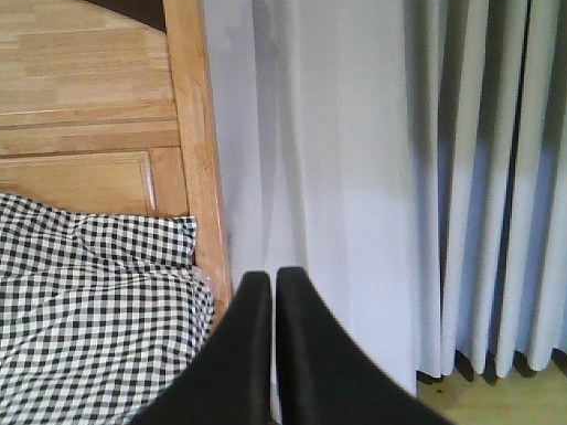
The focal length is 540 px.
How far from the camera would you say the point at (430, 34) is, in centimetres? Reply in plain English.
The photo places the point at (430, 34) at a depth of 113cm.
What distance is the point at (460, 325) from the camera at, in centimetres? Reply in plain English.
The depth of the point at (460, 325) is 143cm.
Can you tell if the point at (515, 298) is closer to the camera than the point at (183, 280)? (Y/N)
N
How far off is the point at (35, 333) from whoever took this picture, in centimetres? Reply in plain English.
Relative to the camera, the point at (35, 333) sits at a depth of 87cm.
